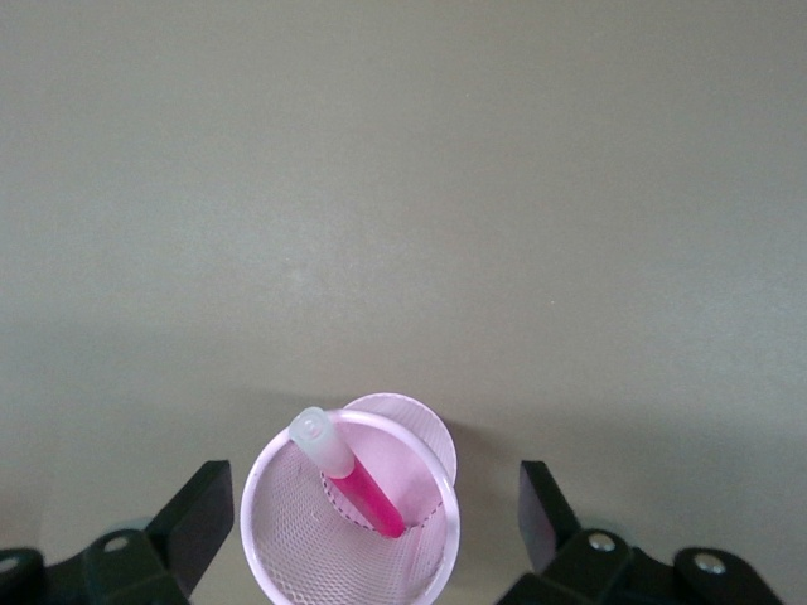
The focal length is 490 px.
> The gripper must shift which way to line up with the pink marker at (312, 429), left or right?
Left
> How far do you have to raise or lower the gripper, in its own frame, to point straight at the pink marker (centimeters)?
1.4 cm up
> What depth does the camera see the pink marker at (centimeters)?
18.5 cm
